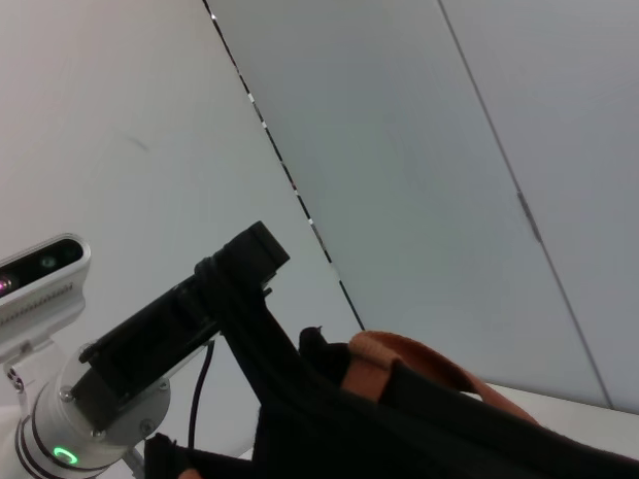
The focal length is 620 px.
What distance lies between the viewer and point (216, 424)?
2.918ft

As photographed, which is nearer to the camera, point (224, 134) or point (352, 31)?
point (352, 31)

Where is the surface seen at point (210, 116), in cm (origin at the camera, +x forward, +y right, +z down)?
(89.0, -15.4, -17.4)

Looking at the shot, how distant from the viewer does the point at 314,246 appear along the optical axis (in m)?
0.963

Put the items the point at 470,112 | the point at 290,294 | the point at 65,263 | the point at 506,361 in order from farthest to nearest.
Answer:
the point at 290,294, the point at 506,361, the point at 470,112, the point at 65,263

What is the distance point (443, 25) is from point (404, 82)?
0.292 feet

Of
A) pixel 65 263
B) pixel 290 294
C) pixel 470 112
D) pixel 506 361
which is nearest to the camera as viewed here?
pixel 65 263

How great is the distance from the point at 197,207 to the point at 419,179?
328 millimetres

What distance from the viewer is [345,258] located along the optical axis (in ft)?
3.076

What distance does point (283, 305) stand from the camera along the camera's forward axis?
0.938 metres

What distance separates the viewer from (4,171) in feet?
2.523

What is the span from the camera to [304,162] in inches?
35.72

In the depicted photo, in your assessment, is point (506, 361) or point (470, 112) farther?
point (506, 361)

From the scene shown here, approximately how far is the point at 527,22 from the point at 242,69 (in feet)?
1.644

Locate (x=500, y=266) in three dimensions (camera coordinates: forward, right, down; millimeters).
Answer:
(683, 198, 29)

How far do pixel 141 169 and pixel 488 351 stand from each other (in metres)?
0.509

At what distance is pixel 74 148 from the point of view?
805mm

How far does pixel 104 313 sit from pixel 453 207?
0.467 m

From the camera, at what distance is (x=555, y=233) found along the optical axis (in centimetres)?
60.0

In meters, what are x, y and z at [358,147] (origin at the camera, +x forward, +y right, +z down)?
(0.788, 0.049, -0.116)

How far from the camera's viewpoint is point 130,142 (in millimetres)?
837

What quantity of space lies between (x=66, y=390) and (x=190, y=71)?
2.216 ft
